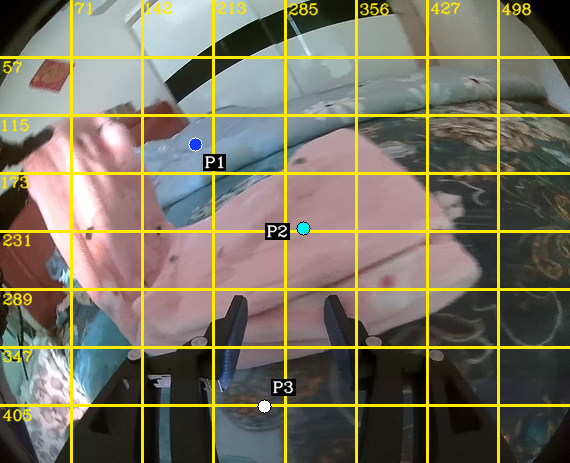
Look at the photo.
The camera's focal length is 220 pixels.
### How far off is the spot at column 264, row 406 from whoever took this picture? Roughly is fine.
13 cm

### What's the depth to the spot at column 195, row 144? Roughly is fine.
99 cm

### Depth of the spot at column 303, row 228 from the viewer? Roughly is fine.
17 cm

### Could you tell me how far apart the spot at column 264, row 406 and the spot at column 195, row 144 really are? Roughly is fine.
115 cm

